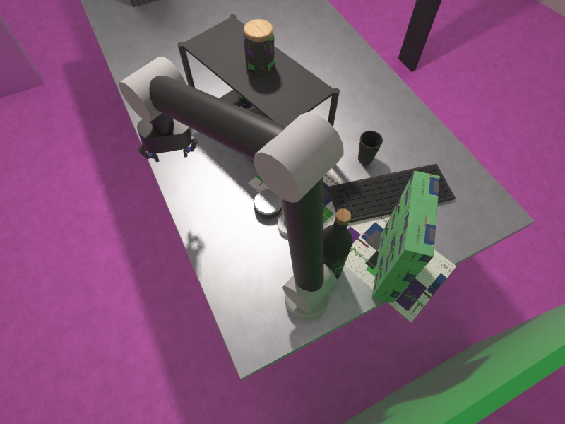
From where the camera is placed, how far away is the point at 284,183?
0.53 m

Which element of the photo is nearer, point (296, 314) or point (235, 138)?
point (235, 138)

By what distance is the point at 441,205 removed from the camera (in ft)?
3.78

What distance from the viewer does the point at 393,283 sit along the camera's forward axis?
0.90 m

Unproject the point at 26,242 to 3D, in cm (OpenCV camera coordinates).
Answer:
(-128.4, 15.4, 194.0)

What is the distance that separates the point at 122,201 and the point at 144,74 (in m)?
1.48

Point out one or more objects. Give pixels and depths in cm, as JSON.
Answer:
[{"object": "jar", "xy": [259, 46], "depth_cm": 94.7}, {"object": "bottle", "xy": [337, 242], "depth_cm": 84.9}, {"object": "keyboard", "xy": [381, 193], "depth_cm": 115.2}, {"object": "cup", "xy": [369, 140], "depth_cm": 119.9}]

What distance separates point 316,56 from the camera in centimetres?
147.1

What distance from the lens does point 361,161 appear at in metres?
1.22

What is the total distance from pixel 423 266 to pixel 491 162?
173.0 centimetres

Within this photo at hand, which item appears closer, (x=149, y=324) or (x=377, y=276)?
(x=377, y=276)

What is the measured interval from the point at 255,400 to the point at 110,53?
1.49 m

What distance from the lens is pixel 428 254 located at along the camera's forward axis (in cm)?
73.9

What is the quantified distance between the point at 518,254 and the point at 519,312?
0.30 metres

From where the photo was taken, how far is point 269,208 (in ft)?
3.62

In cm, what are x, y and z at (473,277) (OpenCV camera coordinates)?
(92.1, 31.5, 186.4)

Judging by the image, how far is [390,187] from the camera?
1161 millimetres

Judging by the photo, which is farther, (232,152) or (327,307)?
(232,152)
